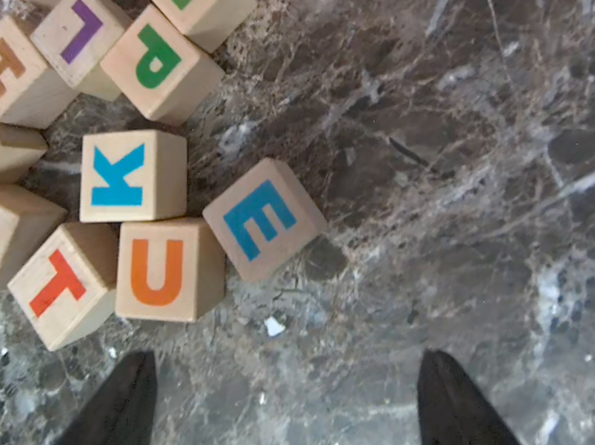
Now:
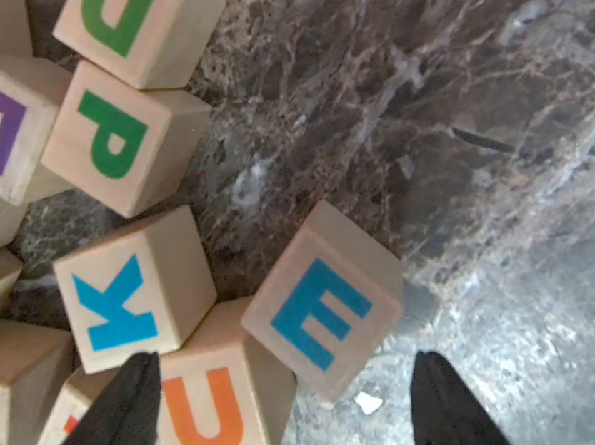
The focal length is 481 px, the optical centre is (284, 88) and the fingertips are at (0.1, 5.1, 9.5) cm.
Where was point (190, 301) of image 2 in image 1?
[169, 197]
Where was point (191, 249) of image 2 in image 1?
[180, 165]
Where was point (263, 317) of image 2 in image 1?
[219, 211]
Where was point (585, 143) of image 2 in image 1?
[478, 174]
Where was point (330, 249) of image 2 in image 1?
[279, 177]
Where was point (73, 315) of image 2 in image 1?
[86, 175]
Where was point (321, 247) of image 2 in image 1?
[273, 173]
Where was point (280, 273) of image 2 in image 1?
[240, 183]
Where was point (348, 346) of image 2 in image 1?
[272, 246]
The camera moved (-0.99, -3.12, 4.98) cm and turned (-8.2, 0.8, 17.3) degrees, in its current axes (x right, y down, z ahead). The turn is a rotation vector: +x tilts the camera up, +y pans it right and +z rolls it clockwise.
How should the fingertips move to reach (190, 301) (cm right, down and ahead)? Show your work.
In image 1: (169, 197)
Lens distortion: small
Corrected for the turn = (169, 197) rotated by (8.2, -0.8, -17.3) degrees = (192, 157)
Parallax in y = 157 − 301 = -144 px
Pixels from centre = 157 − 88 = 69 px
Depth = (focal length × move down − pixels from centre × move ahead) / parallax = (481 × (-3.12) − 69 × 4.98) / (-144) = (-1500.72 − 343.62) / (-144) = -1844.34 / (-144) = 12.8 cm
Right of the camera ≈ -2.5 cm
Down from the camera ≈ 5.3 cm
From the fingertips = (right, down, depth) − fingertips = (-2.5, 5.3, 12.8) − (0.1, 5.1, 9.5) = (-2.6, 0.2, 3.3) cm
If I closed now, would that point be between the fingertips? no
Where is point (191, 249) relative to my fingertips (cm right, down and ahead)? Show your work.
In image 1: (180, 165)
Lens distortion: small
Corrected for the turn = (180, 165) rotated by (8.2, -0.8, -17.3) degrees = (192, 125)
Parallax in y = 125 − 249 = -124 px
Pixels from centre = 125 − 88 = 37 px
Depth = (focal length × move down − pixels from centre × move ahead) / parallax = (481 × (-3.12) − 37 × 4.98) / (-124) = (-1500.72 − 184.26) / (-124) = -1684.98 / (-124) = 13.6 cm
Right of the camera ≈ -2.6 cm
Down from the camera ≈ 4.2 cm
From the fingertips = (right, down, depth) − fingertips = (-2.6, 4.2, 13.6) − (0.1, 5.1, 9.5) = (-2.7, -0.9, 4.1) cm
If I closed now, would that point be between the fingertips? no
